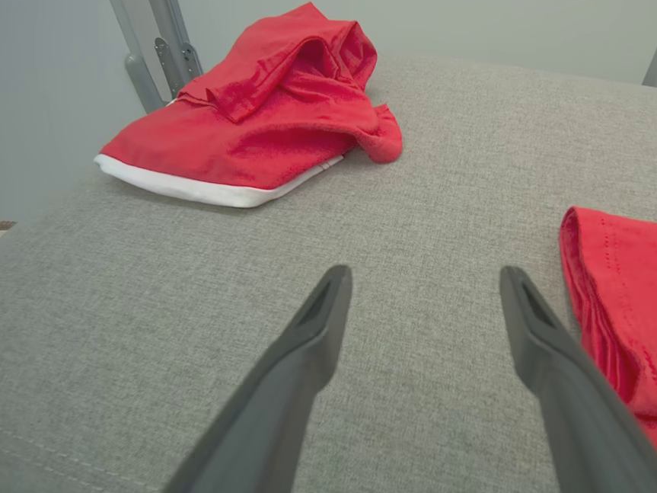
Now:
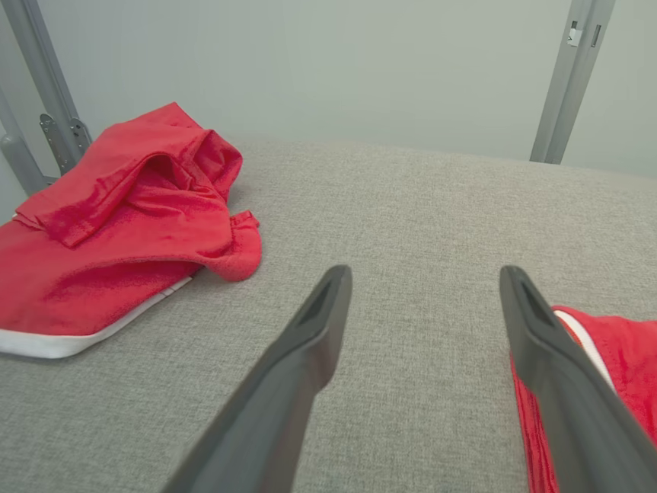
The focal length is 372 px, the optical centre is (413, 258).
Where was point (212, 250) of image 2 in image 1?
[367, 128]
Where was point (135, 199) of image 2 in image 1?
[289, 83]
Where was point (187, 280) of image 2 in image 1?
[340, 158]
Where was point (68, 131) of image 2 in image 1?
[179, 55]
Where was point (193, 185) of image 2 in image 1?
[338, 76]
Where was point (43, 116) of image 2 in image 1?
[157, 40]
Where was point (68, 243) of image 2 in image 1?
[234, 118]
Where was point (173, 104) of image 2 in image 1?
[309, 4]
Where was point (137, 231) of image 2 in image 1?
[292, 112]
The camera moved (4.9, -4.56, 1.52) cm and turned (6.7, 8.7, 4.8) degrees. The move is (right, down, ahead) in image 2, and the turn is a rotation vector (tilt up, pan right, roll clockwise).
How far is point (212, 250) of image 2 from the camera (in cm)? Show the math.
Same point in image 1: (367, 128)
Lens distortion: small
Corrected for the turn = (367, 128) rotated by (-6.7, -8.7, -4.8) degrees = (302, 178)
Parallax in x = 302 − 212 = 90 px
Pixels from centre = 302 − 413 = -111 px
Depth = (focal length × move right − pixels from centre × move ahead) / parallax = (372 × 4.9 − (-111) × 1.52) / 90 = (1822.8 − (-168.72)) / 90 = 1991.52 / 90 = 22.1 cm
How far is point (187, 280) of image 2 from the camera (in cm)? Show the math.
Same point in image 1: (340, 158)
Lens distortion: small
Corrected for the turn = (340, 158) rotated by (-6.7, -8.7, -4.8) degrees = (275, 209)
Parallax in x = 275 − 187 = 88 px
Pixels from centre = 275 − 413 = -138 px
Depth = (focal length × move right − pixels from centre × move ahead) / parallax = (372 × 4.9 − (-138) × 1.52) / 88 = (1822.8 − (-209.76)) / 88 = 2032.56 / 88 = 23.1 cm
